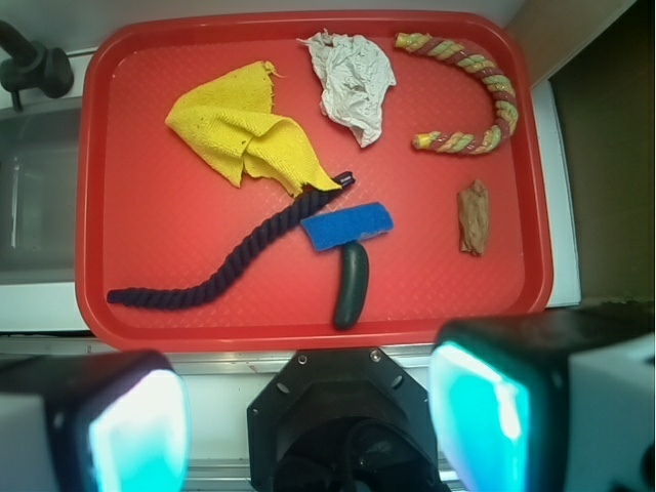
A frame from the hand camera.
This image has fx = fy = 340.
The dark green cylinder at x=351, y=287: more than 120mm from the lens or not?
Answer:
Yes.
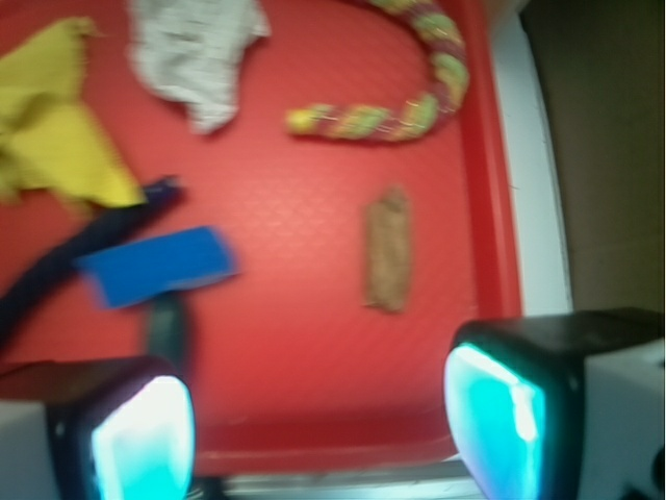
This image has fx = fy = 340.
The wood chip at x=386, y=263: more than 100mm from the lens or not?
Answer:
Yes.
